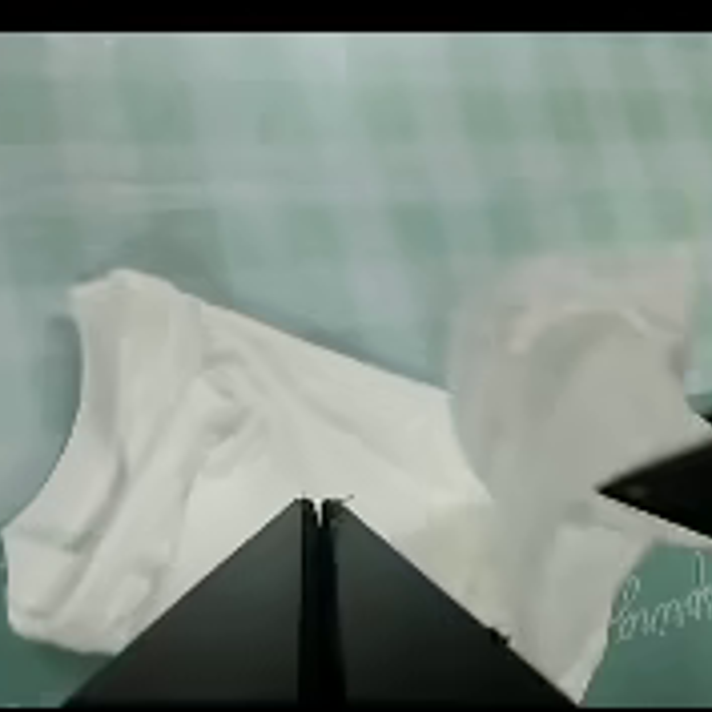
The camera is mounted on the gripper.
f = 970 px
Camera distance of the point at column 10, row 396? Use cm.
46.7 cm

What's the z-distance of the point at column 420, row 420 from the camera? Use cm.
58.0 cm

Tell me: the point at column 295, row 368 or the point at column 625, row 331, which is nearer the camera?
the point at column 295, row 368

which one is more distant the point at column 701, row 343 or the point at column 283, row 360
the point at column 701, row 343

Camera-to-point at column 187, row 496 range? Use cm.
49.8 cm

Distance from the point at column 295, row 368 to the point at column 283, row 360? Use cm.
0.8 cm

